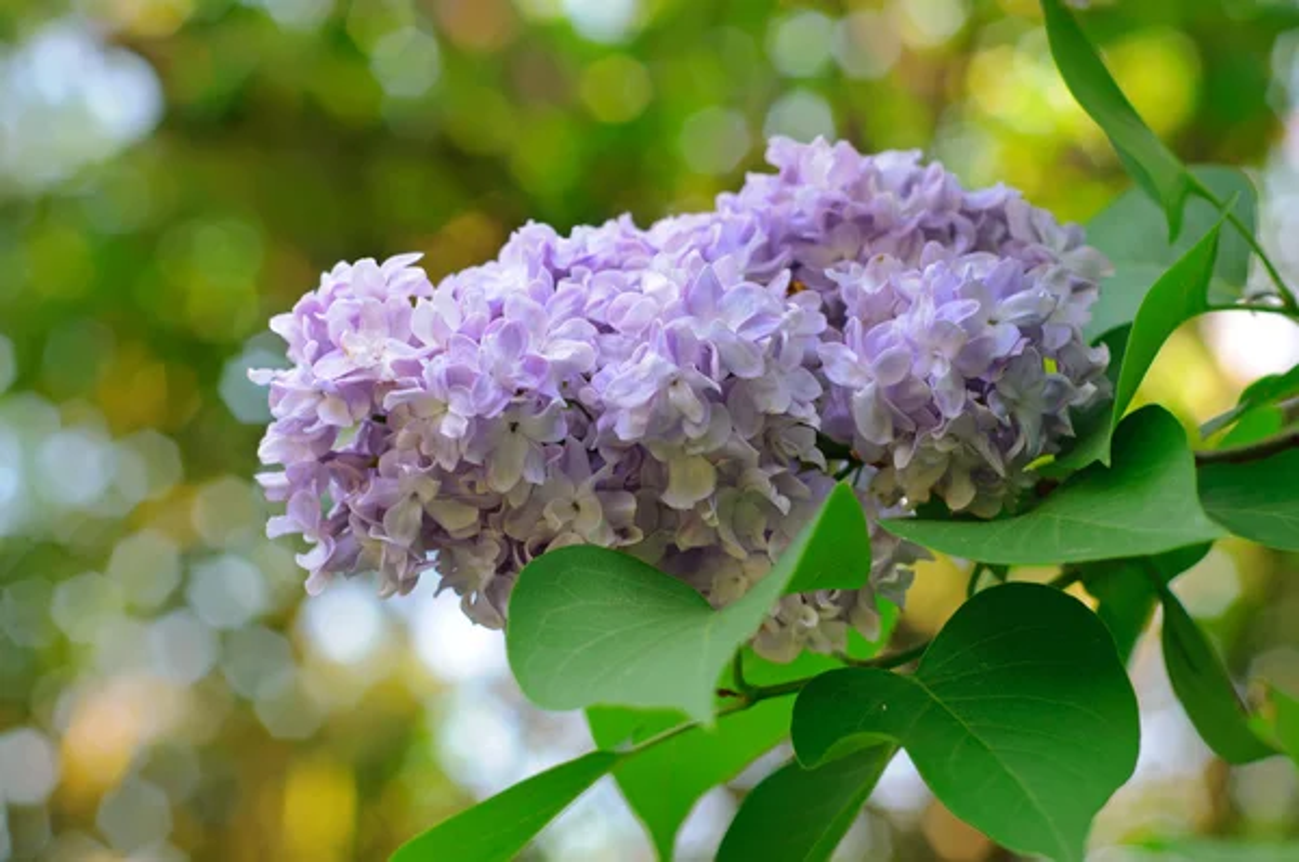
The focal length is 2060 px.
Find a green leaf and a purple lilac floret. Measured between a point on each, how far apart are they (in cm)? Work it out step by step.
Green leaf: pixel (652, 620), depth ≈ 37.5 cm
Purple lilac floret: pixel (689, 386), depth ≈ 39.4 cm
Offset in the image plane ≈ 4.4 cm
Depth offset = 39.4 - 37.5 = 1.9 cm
Distance = sqrt(offset in the image plane^2 + depth offset^2) = sqrt(4.4^2 + 1.9^2) = 4.8 cm
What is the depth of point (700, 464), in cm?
40.0
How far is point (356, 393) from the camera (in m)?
0.408
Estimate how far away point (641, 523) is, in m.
0.413
